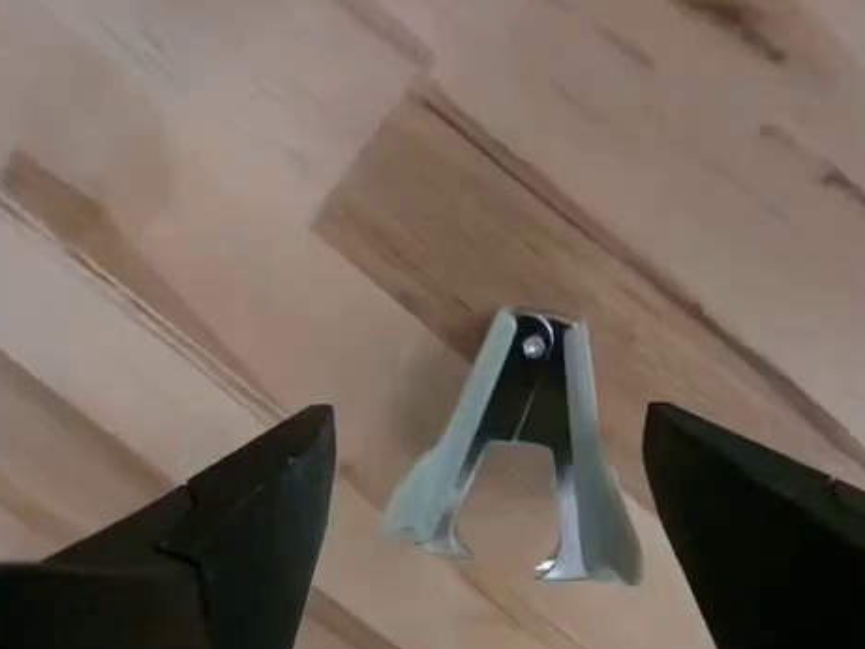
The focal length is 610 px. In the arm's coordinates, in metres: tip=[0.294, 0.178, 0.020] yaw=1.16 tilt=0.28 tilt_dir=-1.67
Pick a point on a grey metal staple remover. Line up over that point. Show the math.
Grey metal staple remover: pixel (535, 402)
Going straight down, the gripper lands at: (502, 398)
Error right in the picture ≈ 0.005 m
Error up in the picture ≈ 0.000 m
Picture right, in the arm's axes = (cos(yaw), sin(yaw)) = (cos(1.16), sin(1.16)) = (0.399, 0.917)
Picture up, in the arm's axes = (-sin(yaw), cos(yaw)) = (-0.917, 0.399)
Move = error right * picture right + error up * picture up = 0.005 * (0.399, 0.917) + 0.000 * (-0.917, 0.399) = (0.002, 0.005) m
New position = tip + move = (0.294, 0.178) + (0.002, 0.005) = (0.296, 0.183) m
Distance to move = sqrt(0.002^2 + 0.005^2) = 0.005 m
Lined up before the move (within 0.02 m)? 0.005 < 0.02, so yes
